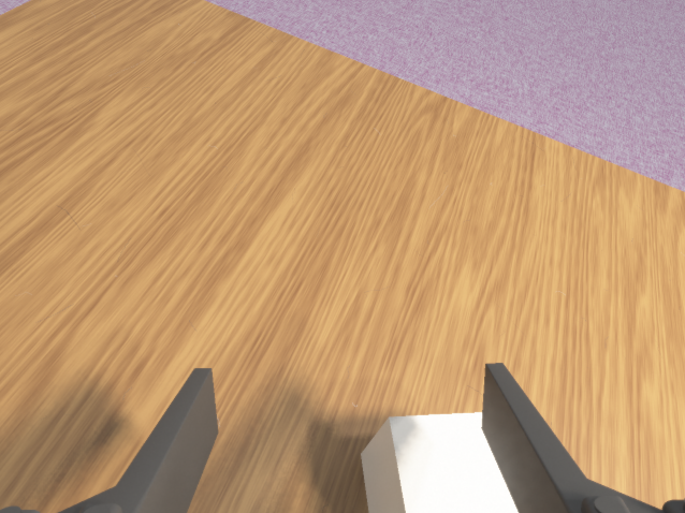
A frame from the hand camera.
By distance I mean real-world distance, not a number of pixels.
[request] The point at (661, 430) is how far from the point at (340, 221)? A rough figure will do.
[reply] 18 cm
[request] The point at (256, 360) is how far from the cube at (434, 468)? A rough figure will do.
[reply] 9 cm
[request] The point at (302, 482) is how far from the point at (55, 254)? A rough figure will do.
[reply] 14 cm
